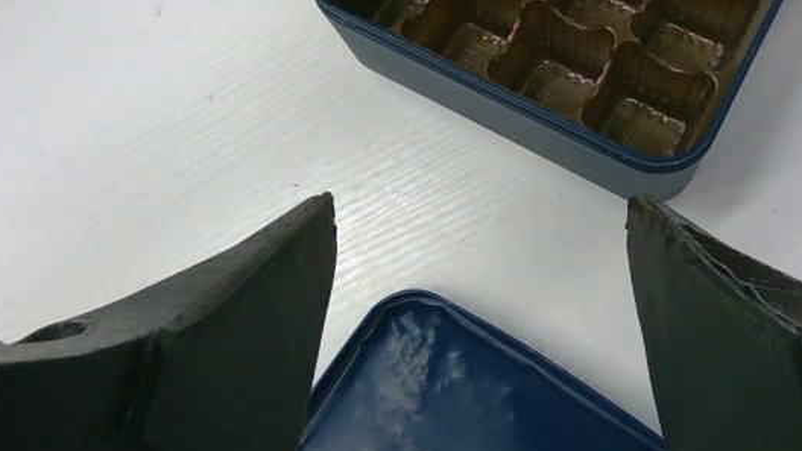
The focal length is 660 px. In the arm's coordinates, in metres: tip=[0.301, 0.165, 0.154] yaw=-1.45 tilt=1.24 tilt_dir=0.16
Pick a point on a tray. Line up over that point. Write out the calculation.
Tray: pixel (585, 52)
Spot straight below the gripper: (519, 286)
Gap right in the picture ≈ 0.032 m
Gap up in the picture ≈ 0.097 m
Picture right, in the arm's axes = (cos(yaw), sin(yaw)) = (cos(-1.45), sin(-1.45)) = (0.121, -0.993)
Picture up, in the arm's axes = (-sin(yaw), cos(yaw)) = (0.993, 0.121)
Move = gap right × picture right + gap up × picture up = 0.032 × (0.121, -0.993) + 0.097 × (0.993, 0.121) = (0.100, -0.020) m
New position = tip + move = (0.301, 0.165) + (0.100, -0.020) = (0.401, 0.145) m
Distance to move = √(0.100² + (-0.020)²) = 0.102 m
Already lined up (within 0.02 m)? 0.102 ≥ 0.02, so no
